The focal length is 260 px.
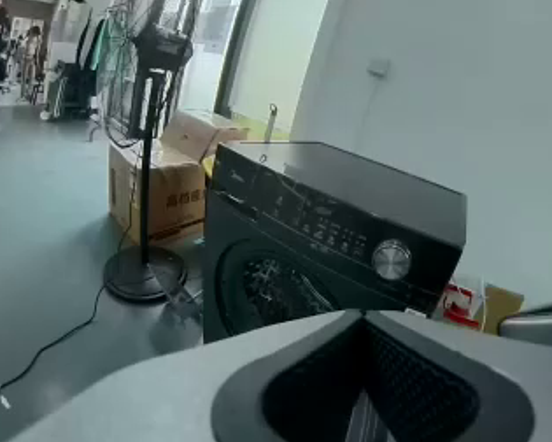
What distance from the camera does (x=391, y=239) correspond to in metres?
0.410

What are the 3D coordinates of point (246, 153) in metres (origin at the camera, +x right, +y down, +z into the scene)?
(-0.072, -0.154, 0.614)

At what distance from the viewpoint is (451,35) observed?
2.490ft

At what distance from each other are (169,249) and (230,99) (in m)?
1.244

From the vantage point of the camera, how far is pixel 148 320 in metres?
1.157

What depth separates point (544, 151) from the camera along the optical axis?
64.8 centimetres

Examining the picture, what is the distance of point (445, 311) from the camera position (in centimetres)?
73.0

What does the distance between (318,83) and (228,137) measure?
2.209 feet

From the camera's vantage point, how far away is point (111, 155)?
1.557m

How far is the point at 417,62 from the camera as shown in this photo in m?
0.878

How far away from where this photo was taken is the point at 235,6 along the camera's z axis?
1.824 metres

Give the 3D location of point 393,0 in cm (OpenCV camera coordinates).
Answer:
(46.9, -99.4, 86.1)

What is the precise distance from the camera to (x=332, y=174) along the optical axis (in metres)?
0.598

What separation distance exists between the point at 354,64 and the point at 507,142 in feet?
2.530

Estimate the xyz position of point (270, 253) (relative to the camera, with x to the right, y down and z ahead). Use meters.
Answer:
(-0.012, 0.072, 0.603)

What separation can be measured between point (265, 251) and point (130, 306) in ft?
3.015

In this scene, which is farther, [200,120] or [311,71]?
[200,120]

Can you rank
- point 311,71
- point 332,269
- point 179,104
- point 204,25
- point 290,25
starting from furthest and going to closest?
point 179,104, point 204,25, point 290,25, point 311,71, point 332,269

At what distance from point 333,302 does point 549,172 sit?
0.982 m

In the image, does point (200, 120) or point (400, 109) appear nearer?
point (400, 109)

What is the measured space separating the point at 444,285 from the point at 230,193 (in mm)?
498

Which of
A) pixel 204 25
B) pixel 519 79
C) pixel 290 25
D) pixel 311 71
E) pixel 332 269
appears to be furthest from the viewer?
pixel 204 25

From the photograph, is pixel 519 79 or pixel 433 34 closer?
pixel 519 79
